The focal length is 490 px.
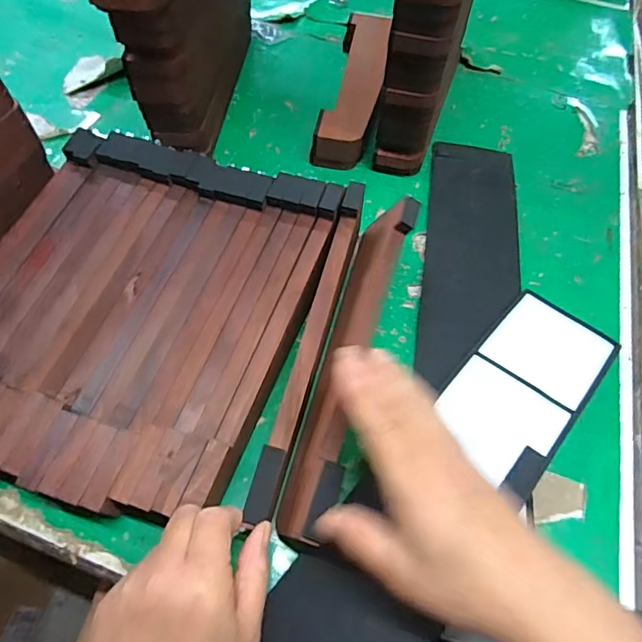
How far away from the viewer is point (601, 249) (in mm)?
529

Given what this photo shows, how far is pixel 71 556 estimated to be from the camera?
35.8 centimetres

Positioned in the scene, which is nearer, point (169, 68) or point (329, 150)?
point (169, 68)

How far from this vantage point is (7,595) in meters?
0.77

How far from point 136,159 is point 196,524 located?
1.085 feet

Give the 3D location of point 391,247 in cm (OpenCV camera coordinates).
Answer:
(6.4, -6.7, 43.7)

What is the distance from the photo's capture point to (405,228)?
1.442 ft

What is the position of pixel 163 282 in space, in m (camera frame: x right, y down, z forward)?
(-0.133, -0.034, 0.415)

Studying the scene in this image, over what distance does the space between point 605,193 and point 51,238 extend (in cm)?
60.6

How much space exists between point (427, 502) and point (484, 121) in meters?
0.55

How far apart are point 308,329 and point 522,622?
23.2cm

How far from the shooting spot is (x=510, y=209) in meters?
0.54

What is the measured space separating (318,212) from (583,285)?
0.952ft

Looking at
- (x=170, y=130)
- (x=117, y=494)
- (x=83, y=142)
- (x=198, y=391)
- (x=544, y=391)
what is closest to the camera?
(x=117, y=494)

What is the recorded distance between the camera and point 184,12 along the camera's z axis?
1.435 feet

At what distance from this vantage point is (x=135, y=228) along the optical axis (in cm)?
43.8

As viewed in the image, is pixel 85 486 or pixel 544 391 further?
pixel 544 391

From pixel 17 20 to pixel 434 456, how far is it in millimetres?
893

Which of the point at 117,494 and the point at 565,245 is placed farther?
the point at 565,245

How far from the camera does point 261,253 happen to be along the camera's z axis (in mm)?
427

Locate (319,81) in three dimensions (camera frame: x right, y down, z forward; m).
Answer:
(-0.002, -0.346, 0.682)

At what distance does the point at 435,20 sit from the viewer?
0.40 metres

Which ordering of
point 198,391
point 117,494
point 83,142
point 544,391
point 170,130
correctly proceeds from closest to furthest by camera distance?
point 117,494, point 198,391, point 544,391, point 83,142, point 170,130
